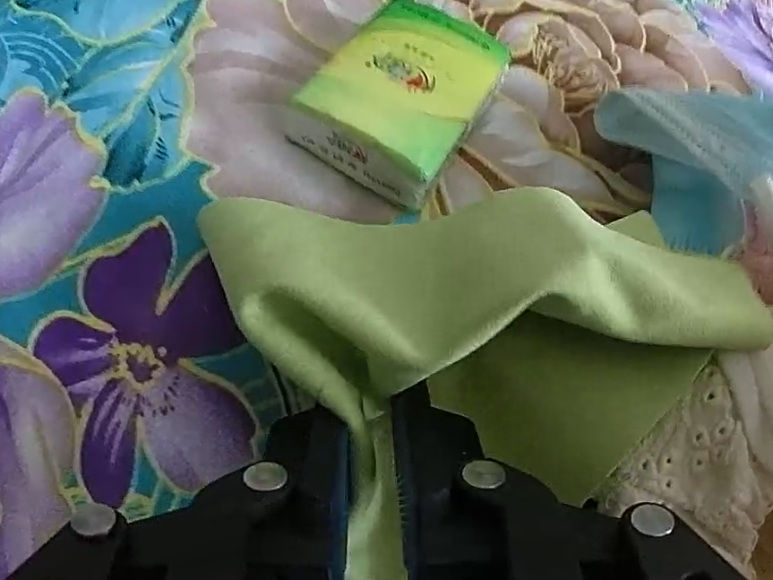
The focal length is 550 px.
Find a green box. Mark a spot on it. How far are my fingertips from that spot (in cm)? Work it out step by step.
Where the fingertips would meet: at (361, 373), depth ≈ 13.1 cm
Green box: at (388, 112), depth ≈ 15.2 cm
Ahead = object depth − fingertip depth = 15.2 − 13.1 = 2.1 cm
Right of the fingertips ≈ 0.7 cm
Down from the fingertips ≈ -6.8 cm
Straight-line distance = √(ahead² + right² + down²) = √(2.1² + 0.7² + (-6.8)²) = 7.2 cm
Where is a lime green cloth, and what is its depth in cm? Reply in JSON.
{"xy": [606, 342], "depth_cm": 10.6}
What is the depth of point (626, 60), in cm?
21.5
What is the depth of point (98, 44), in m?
0.178
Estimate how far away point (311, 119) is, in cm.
15.5
